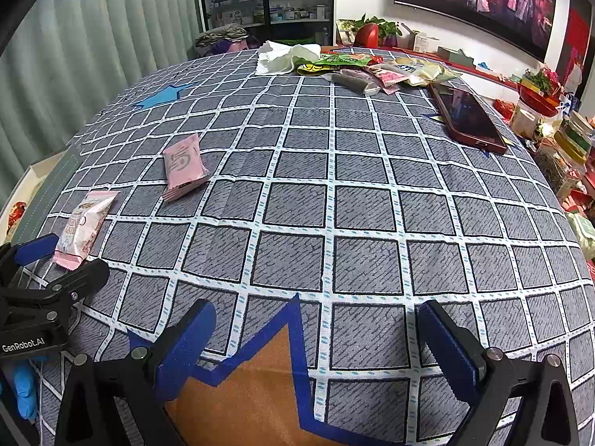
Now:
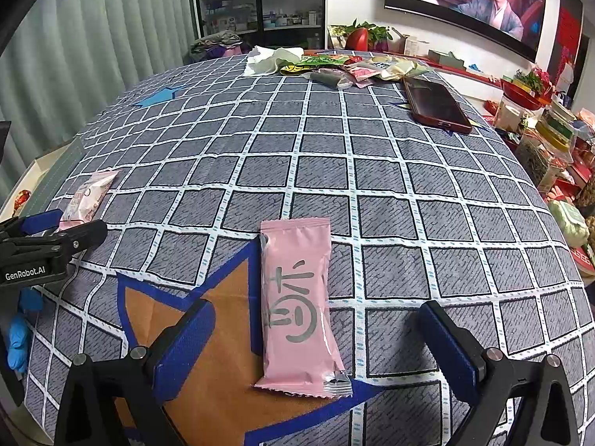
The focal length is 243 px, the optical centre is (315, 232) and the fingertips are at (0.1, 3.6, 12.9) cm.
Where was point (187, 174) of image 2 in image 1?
[199, 202]
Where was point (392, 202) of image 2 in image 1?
[442, 249]
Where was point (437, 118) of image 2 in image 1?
[474, 136]
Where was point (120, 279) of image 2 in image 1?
[131, 338]
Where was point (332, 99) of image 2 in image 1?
[361, 107]
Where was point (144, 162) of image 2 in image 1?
[146, 179]
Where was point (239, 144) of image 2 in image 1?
[261, 164]
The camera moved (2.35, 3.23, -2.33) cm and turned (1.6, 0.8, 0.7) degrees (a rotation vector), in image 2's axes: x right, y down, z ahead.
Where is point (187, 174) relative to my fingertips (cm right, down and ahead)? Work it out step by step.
Match in image 1: (199, 202)
Lens distortion: too large to triangulate
Estimated depth ≈ 17.5 cm
Right of the camera ≈ -10.5 cm
Down from the camera ≈ -4.7 cm
From the fingertips = (right, down, depth) − fingertips = (-10.5, -4.7, 17.5) − (0.1, 3.6, 12.9) = (-10.6, -8.3, 4.6) cm
Between the fingers? no
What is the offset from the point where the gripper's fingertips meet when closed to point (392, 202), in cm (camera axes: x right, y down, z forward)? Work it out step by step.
Match in image 1: (442, 249)
Lens distortion: large, but it mostly cancels out here
Corrected for the turn = (442, 249) rotated by (-1.6, -0.8, -0.7) degrees = (438, 254)
Shift in y = 254 − 202 = 52 px
Pixels from centre = 254 − 232 = 22 px
Depth = (focal length × move down − pixels from centre × move ahead) ÷ shift = (243 × 3.23 − 22 × (-2.33)) ÷ 52 = (784.89 − (-51.26)) ÷ 52 = 836.15 ÷ 52 = 16.1 cm
Right of the camera ≈ 5.3 cm
Down from the camera ≈ -2.0 cm
From the fingertips = (right, down, depth) − fingertips = (5.3, -2.0, 16.1) − (0.1, 3.6, 12.9) = (5.2, -5.6, 3.2) cm
Between the fingers? no
